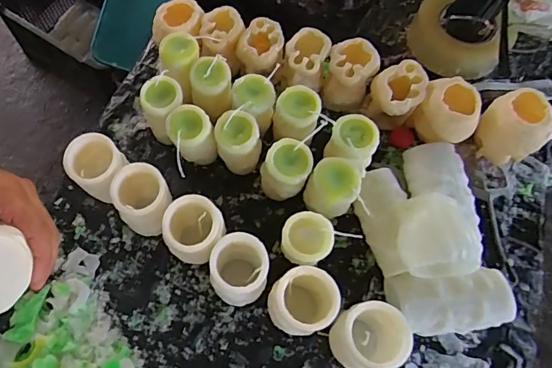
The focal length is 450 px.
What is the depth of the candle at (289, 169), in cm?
54.2
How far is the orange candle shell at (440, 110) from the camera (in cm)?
57.6
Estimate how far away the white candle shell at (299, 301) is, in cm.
47.5
